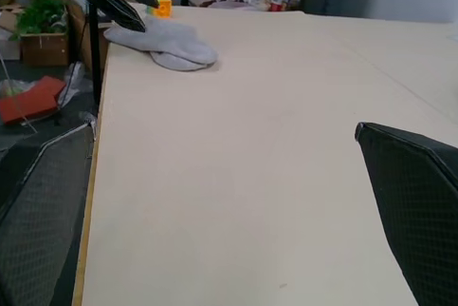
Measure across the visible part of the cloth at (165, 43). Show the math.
Physical span ≈ 14.8 cm
Opposite edges: (110, 29), (217, 57)
Span in pixels = √((217 - 110)² + (57 - 29)²) = 111 px
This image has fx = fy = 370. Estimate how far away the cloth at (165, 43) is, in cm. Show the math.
Depth = focal length · physical span / span in pixels = 370 · 14.8 / 111 = 49.3 cm
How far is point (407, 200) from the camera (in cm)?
7.9
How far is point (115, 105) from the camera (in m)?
0.37
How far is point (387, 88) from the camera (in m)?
0.47
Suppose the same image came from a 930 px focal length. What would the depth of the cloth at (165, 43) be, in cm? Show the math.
Depth = focal length · physical span / span in pixels = 930 · 14.8 / 111 = 124.0 cm
